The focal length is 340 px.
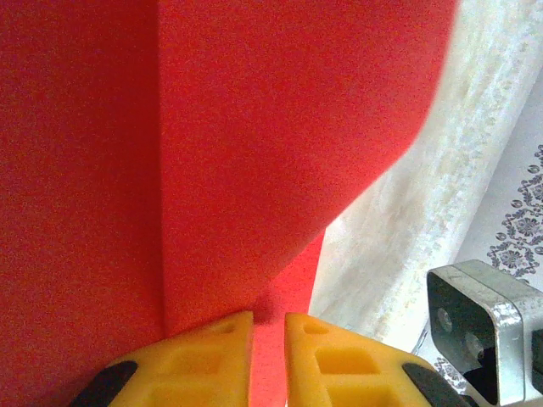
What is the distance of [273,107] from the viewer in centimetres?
7.1

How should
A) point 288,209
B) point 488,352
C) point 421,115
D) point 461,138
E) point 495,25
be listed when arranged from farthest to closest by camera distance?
point 461,138 > point 495,25 > point 421,115 > point 488,352 > point 288,209

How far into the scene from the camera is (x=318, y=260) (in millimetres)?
117

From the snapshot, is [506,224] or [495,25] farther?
[506,224]

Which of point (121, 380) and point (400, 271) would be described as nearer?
point (121, 380)

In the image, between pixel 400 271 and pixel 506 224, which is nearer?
pixel 400 271

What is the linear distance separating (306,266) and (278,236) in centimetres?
2.6

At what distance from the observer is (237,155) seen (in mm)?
68

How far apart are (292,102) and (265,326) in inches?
2.65

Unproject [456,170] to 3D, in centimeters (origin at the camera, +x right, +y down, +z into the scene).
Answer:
(15.0, -2.8, 26.1)

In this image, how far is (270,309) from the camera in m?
0.102

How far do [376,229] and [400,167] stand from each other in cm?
3.1

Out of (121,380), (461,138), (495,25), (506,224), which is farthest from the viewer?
(506,224)

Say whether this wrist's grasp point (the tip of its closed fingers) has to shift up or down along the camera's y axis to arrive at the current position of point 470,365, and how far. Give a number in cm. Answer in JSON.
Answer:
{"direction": "down", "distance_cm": 3.1}

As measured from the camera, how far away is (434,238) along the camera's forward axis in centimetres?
30.3

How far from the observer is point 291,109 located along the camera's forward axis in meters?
0.076

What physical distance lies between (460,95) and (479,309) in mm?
125

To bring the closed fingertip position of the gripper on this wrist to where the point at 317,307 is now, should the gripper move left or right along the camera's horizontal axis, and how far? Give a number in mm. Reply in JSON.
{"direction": "right", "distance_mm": 21}

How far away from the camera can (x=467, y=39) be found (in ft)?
0.523

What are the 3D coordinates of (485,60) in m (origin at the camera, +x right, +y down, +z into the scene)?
(0.135, -0.090, 0.203)

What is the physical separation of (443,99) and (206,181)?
15.0 cm

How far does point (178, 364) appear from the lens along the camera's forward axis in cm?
7.0

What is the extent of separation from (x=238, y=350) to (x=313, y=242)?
49 millimetres

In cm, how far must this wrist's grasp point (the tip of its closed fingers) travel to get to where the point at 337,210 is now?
4.7

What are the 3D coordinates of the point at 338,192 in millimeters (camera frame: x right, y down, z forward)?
(24, -5, 111)

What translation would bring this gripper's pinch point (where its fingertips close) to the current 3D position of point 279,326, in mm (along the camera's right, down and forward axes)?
(4, 6, 17)

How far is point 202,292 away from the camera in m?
0.075
